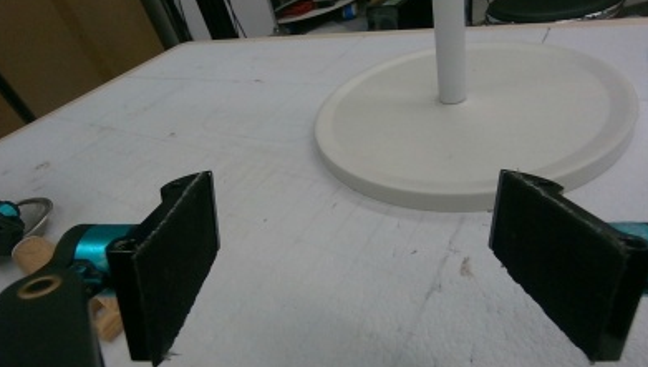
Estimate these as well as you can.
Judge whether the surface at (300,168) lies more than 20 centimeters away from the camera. Yes.
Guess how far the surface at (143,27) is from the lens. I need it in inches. It's 72.6 inches away.
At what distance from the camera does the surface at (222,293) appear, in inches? The surface at (222,293) sits about 7.5 inches away.
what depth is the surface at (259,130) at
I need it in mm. I'd say 324 millimeters.
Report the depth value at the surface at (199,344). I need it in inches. 6.7 inches from the camera.
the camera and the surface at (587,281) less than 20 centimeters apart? Yes.
